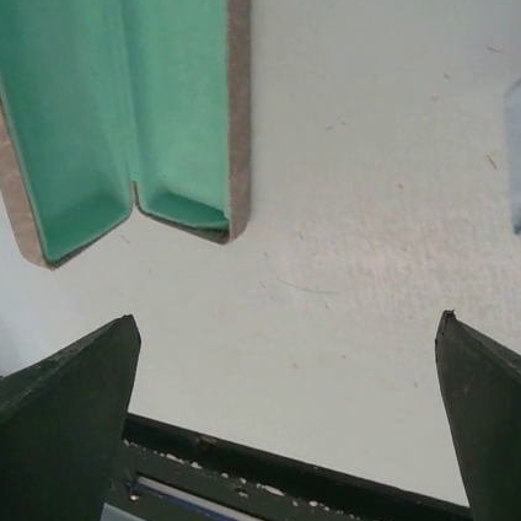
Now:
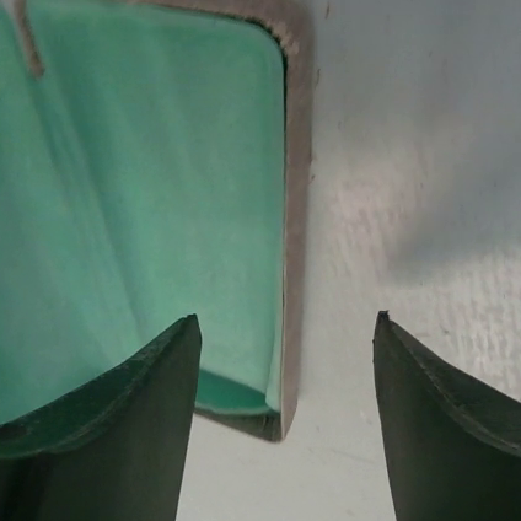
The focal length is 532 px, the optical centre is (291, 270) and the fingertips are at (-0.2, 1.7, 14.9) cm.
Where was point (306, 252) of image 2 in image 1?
[251, 61]
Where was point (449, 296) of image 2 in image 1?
[341, 88]
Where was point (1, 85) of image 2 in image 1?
out of view
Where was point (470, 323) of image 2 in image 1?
[357, 112]
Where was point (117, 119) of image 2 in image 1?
out of view
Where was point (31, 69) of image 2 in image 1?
out of view
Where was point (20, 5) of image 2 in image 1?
out of view
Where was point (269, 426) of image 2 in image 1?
[224, 236]
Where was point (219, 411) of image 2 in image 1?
[189, 224]
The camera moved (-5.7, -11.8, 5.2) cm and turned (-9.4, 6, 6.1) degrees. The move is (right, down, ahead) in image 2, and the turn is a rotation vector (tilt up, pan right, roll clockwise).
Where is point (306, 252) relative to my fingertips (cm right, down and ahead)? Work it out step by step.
In image 1: (251, 61)
Lens distortion: small
Without the rotation = (251, 61) rotated by (9.4, -6, -6.1) degrees = (159, -43)
Parallax in y = -43 − 252 = -295 px
Pixels from centre = -43 − 270 = -313 px
Depth = (focal length × move down − pixels from centre × move ahead) / parallax = (532 × (-11.8) − (-313) × 5.2) / (-295) = (-6277.6 − (-1627.6)) / (-295) = -4650 / (-295) = 15.8 cm
Right of the camera = (x − centre x) × depth / focal length = (306 − 291) × 15.8 / 532 = 0.4 cm
Down from the camera = (y − centre y) × depth / focal length = (252 − 270) × 15.8 / 532 = -0.5 cm
Offset = (right, down, depth) − fingertips = (0.4, -0.5, 15.8) − (-0.2, 1.7, 14.9) = (0.6, -2.2, 0.9) cm
Between the fingers? no
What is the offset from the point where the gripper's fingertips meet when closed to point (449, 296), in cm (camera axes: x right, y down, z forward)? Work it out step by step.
In image 1: (341, 88)
Lens distortion: small
Without the rotation = (341, 88) rotated by (9.4, -6, -6.1) degrees = (261, -17)
Parallax in y = -17 − 296 = -313 px
Pixels from centre = -17 − 270 = -287 px
Depth = (focal length × move down − pixels from centre × move ahead) / parallax = (532 × (-11.8) − (-287) × 5.2) / (-313) = (-6277.6 − (-1492.4)) / (-313) = -4785.2 / (-313) = 15.3 cm
Right of the camera = (x − centre x) × depth / focal length = (449 − 291) × 15.3 / 532 = 4.5 cm
Down from the camera = (y − centre y) × depth / focal length = (296 − 270) × 15.3 / 532 = 0.7 cm
Offset = (right, down, depth) − fingertips = (4.5, 0.7, 15.3) − (-0.2, 1.7, 14.9) = (4.7, -1.0, 0.4) cm
Between the fingers? maybe
